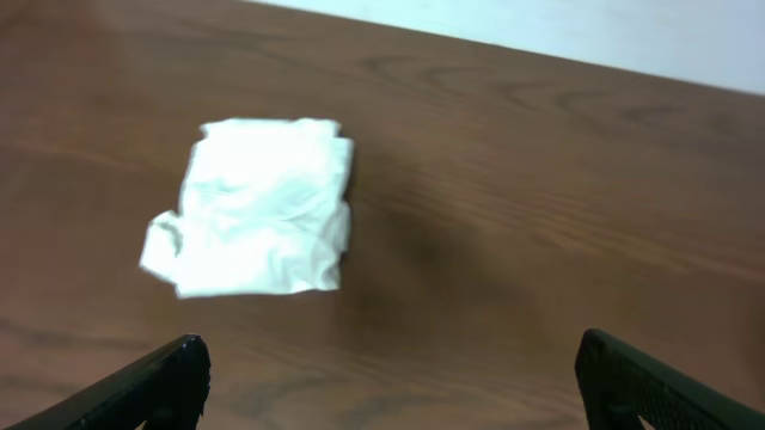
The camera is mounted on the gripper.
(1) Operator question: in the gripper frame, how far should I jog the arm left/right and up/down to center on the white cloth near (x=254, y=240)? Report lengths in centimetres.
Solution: 12.2 left / 10.8 down
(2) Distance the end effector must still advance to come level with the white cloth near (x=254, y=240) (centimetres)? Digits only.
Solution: 24.2
